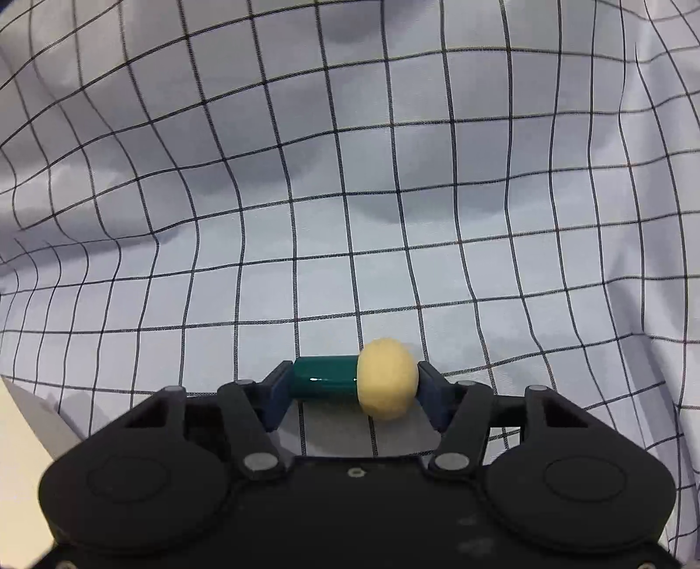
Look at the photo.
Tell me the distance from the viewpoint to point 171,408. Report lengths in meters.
About 0.070 meters from the camera.
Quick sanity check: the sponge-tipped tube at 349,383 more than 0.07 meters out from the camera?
Yes
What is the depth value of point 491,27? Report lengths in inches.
It's roughly 4.9 inches from the lens.
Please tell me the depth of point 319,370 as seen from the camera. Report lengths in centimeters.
I'd say 13.0 centimeters.
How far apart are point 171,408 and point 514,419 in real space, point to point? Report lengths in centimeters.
Just about 9.4 centimeters.
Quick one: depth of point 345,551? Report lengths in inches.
Close to 1.5 inches.
